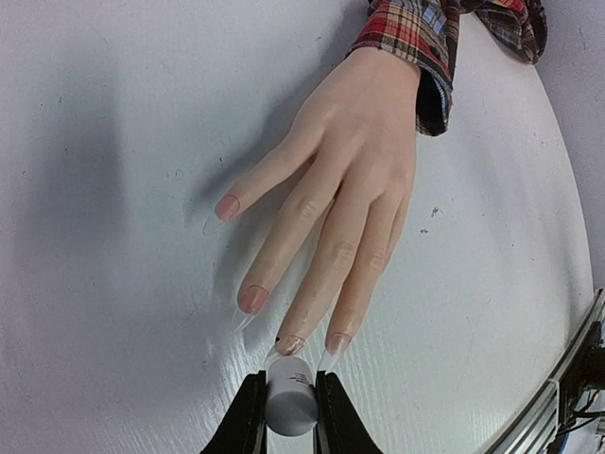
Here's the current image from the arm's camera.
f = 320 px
**I need to know: is the surface at (211, 25) nearer the camera than the surface at (140, 139) is? Answer yes or no.**
No.

**Roughly how far is the surface at (140, 139) from the surface at (211, 25) in the actual scene?**
91 millimetres.

**In the actual world, the surface at (487, 234) is how far from the surface at (91, 398)?**
301 millimetres.

**Checking: how far is the surface at (519, 56) from my camera right now?**
390 millimetres.

**Is it more than 100 millimetres from the camera to the surface at (450, 26)? Answer yes or no.**
Yes.

**Along the camera's optical axis, how much farther is the surface at (481, 134) than the surface at (91, 398)?**
158 millimetres.

**Report the depth value at the surface at (487, 234).**
245 millimetres.

